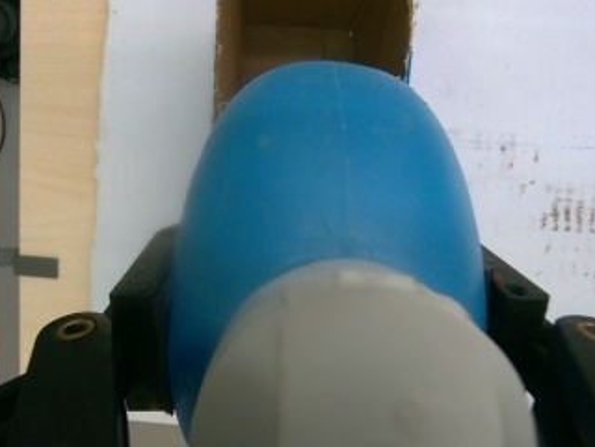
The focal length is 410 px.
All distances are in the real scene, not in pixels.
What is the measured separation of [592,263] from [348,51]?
303mm

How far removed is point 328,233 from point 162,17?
36.4cm

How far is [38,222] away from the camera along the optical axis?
38.6cm

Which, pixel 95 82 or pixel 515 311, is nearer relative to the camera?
pixel 515 311

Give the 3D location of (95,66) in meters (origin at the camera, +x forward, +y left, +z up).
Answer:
(0.370, 0.192, 0.150)

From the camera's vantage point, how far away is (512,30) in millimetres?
373

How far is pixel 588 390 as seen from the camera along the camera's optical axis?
0.212 feet

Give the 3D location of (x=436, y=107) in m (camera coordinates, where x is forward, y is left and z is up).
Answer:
(0.376, -0.125, 0.106)

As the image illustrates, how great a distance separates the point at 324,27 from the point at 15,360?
1214 millimetres

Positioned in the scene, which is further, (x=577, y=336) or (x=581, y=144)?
(x=581, y=144)

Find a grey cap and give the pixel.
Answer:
(367, 371)

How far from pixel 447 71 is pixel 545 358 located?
0.34m

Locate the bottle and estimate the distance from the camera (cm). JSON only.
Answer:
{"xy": [330, 176], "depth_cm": 8.0}

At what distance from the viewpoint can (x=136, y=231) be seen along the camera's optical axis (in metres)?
0.38

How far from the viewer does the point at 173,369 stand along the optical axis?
81 millimetres

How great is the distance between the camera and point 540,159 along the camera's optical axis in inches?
15.20

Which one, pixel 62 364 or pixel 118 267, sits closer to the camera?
pixel 62 364

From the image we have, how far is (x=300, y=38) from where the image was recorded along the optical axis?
357 mm

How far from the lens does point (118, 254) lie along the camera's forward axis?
0.38m
